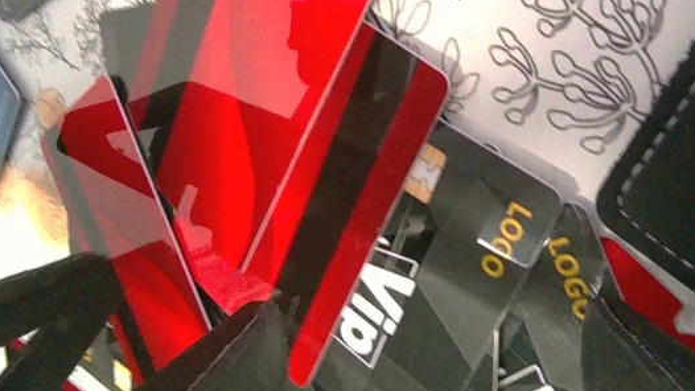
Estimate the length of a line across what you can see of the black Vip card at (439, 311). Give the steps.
Real span ≈ 3.0 cm
Endpoints: (364, 271), (493, 340)
Span in pixels = √((493 - 364)² + (340 - 271)²) = 146 px
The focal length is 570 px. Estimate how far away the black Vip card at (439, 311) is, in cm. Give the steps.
Depth = focal length · real span / span in pixels = 570 · 3.0 / 146 = 11.7 cm
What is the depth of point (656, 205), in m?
0.084
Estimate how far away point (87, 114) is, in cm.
16.0
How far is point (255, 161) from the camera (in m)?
0.129
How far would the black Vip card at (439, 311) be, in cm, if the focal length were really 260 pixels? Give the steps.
Depth = focal length · real span / span in pixels = 260 · 3.0 / 146 = 5.3 cm
